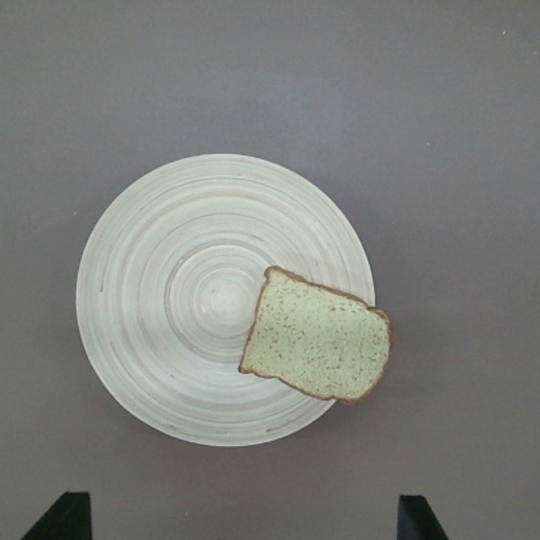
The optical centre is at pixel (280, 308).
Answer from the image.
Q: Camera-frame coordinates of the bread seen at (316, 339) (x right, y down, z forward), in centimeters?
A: (3.7, 3.1, 52.1)
